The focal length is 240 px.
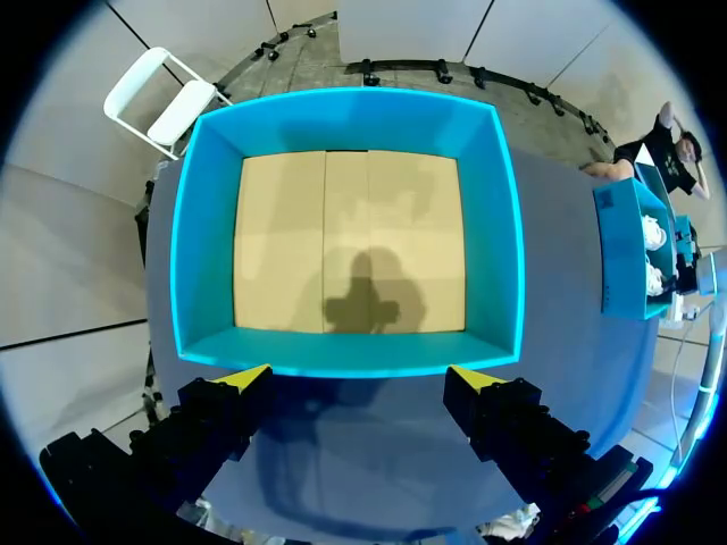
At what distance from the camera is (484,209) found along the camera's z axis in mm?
272

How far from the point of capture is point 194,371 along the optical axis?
33.9cm

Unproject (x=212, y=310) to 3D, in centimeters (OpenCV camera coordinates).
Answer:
(-20.1, 4.4, 27.9)

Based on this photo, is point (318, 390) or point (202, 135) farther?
point (318, 390)

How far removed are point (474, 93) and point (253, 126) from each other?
61.36 inches

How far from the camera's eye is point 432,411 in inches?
13.52

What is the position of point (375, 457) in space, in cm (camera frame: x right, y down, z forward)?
(2.5, 32.0, 34.3)

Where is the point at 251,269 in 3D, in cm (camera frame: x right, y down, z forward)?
(-16.6, -1.3, 33.7)

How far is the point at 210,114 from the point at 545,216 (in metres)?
0.564

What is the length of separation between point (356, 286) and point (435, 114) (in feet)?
0.842

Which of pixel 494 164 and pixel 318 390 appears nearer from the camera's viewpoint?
pixel 494 164

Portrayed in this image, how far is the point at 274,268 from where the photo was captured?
33.7cm

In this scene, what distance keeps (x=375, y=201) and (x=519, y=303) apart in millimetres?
237

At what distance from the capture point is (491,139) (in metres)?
0.222

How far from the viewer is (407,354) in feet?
0.801

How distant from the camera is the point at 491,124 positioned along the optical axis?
0.695 feet

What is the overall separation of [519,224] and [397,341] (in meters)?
0.204

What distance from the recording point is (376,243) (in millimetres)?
338

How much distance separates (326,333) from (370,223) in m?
0.170

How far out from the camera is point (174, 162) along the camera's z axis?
0.335 metres

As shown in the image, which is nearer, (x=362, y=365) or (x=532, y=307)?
(x=362, y=365)
